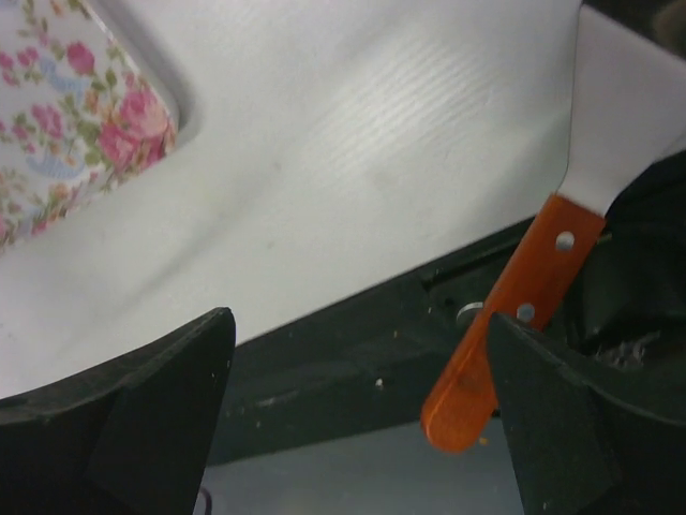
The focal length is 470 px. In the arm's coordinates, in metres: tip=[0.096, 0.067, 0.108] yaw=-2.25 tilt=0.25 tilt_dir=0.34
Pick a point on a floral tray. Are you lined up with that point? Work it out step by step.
Floral tray: at (48, 122)
Where the gripper would land: (405, 154)
Gap right in the picture ~ -0.198 m
Gap up in the picture ~ -0.004 m
Picture right, in the arm's axes = (cos(yaw), sin(yaw)) = (cos(-2.25), sin(-2.25)) = (-0.628, -0.778)
Picture up, in the arm's axes = (-sin(yaw), cos(yaw)) = (0.778, -0.628)
Move = gap right * picture right + gap up * picture up = -0.198 * (-0.628, -0.778) + (-0.004) * (0.778, -0.628) = (0.121, 0.157) m
Target = tip + move = (0.096, 0.067) + (0.121, 0.157) = (0.217, 0.224) m
Distance to move = sqrt(0.121**2 + 0.157**2) = 0.198 m
Lined up (within 0.02 m)? 0.198 >= 0.02, so no
